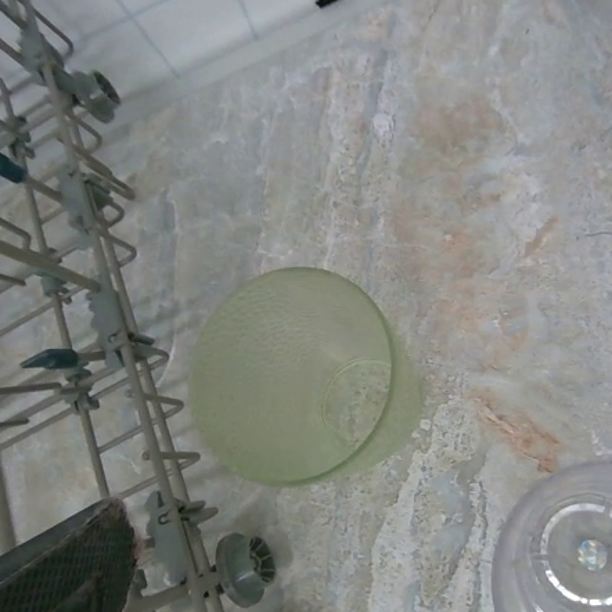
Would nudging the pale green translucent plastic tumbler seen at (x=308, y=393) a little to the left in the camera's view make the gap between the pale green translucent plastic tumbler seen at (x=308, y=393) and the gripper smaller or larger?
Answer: larger
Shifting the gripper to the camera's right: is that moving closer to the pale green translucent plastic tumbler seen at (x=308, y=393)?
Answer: no
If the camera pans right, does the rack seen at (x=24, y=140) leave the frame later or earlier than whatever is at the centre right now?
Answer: earlier
